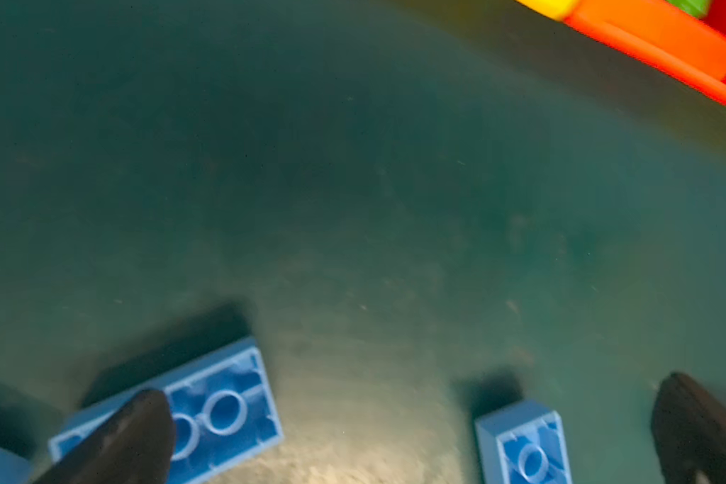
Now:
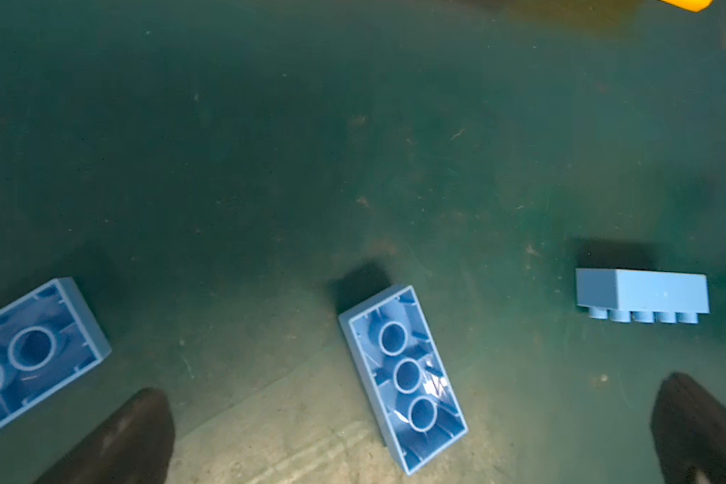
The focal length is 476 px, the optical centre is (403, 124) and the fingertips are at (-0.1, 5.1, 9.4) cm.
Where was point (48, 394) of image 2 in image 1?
[234, 462]
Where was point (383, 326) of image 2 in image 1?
[524, 447]
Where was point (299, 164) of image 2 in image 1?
[460, 255]
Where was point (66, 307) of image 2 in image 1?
[259, 378]
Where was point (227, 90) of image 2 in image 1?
[408, 168]
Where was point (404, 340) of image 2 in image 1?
[541, 466]
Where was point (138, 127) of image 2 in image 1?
[326, 192]
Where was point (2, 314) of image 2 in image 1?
[205, 373]
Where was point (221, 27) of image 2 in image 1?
[413, 104]
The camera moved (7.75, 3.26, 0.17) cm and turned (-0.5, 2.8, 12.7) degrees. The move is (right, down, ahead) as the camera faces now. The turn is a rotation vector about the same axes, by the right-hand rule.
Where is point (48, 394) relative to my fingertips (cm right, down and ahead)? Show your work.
Same point in image 1: (234, 462)
Lens distortion: small
Without the rotation = (234, 462) rotated by (0.5, -2.8, -12.7) degrees = (288, 492)
Shift in x = 288 - 48 = 240 px
Pixels from centre = 288 - 403 = -115 px
Depth = (focal length * move right - pixels from centre * move ahead) / shift = (476 * 7.75 - (-115) * 0.17) / 240 = (3689 - (-19.55)) / 240 = 3708.55 / 240 = 15.5 cm
Right of the camera ≈ -11.6 cm
Down from the camera ≈ 8.2 cm
From the fingertips = (right, down, depth) - fingertips = (-11.6, 8.2, 15.5) - (-0.1, 5.1, 9.4) = (-11.5, 3.1, 6.1) cm
Between the fingers? no
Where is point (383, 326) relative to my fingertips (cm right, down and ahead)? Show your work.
Same point in image 1: (524, 447)
Lens distortion: small
Without the rotation = (524, 447) rotated by (0.5, -2.8, -12.7) degrees = (565, 405)
Shift in x = 565 - 383 = 182 px
Pixels from centre = 565 - 403 = 162 px
Depth = (focal length * move right - pixels from centre * move ahead) / shift = (476 * 7.75 - 162 * 0.17) / 182 = (3689 - 27.54) / 182 = 3661.46 / 182 = 20.1 cm
Right of the camera ≈ -0.8 cm
Down from the camera ≈ 7.9 cm
From the fingertips = (right, down, depth) - fingertips = (-0.8, 7.9, 20.1) - (-0.1, 5.1, 9.4) = (-0.7, 2.8, 10.7) cm
Between the fingers? no
